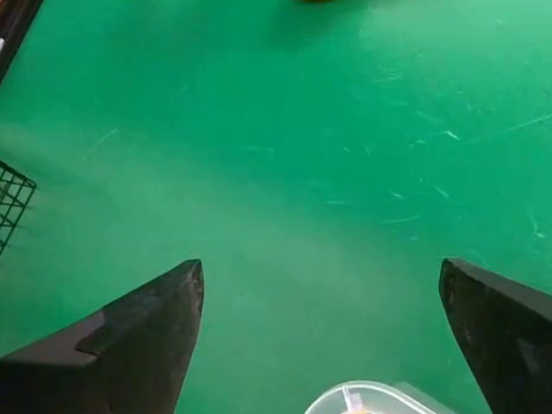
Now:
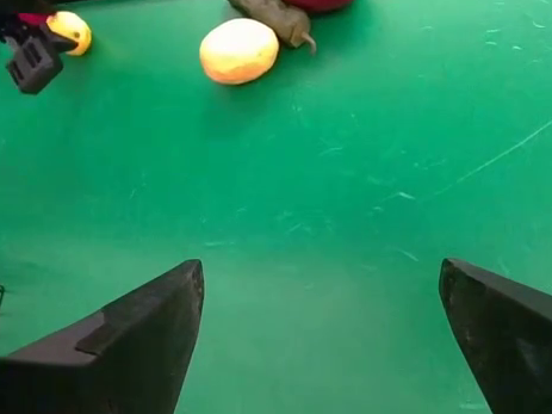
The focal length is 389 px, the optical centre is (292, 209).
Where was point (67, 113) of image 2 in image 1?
[137, 3]
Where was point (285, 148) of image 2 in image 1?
[342, 70]
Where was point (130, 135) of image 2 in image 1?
[194, 33]
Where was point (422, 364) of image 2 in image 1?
[426, 292]
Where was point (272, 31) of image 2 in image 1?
out of view
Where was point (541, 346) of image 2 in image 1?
on the gripper
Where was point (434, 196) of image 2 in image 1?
[479, 140]
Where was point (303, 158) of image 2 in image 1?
[358, 82]
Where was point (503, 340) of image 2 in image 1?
on the gripper
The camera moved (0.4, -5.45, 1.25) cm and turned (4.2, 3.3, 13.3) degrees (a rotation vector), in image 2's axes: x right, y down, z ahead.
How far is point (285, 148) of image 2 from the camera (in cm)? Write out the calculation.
Same point in image 1: (342, 70)
Lens distortion: small
With the camera's turn undone = (342, 70) rotated by (-4.2, -3.3, -13.3) degrees = (290, 97)
Parallax in y = 97 - 148 = -51 px
Pixels from centre = 97 - 209 = -112 px
Depth = (focal length * move down - pixels from centre * move ahead) / parallax = (389 * (-5.45) - (-112) * 1.25) / (-51) = (-2120.05 - (-140)) / (-51) = -1980.05 / (-51) = 38.8 cm
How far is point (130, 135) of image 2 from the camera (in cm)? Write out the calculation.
Same point in image 1: (194, 33)
Lens distortion: small
With the camera's turn undone = (194, 33) rotated by (-4.2, -3.3, -13.3) degrees = (138, 92)
Parallax in y = 92 - 135 = -43 px
Pixels from centre = 92 - 209 = -117 px
Depth = (focal length * move down - pixels from centre * move ahead) / parallax = (389 * (-5.45) - (-117) * 1.25) / (-43) = (-2120.05 - (-146.25)) / (-43) = -1973.8 / (-43) = 45.9 cm
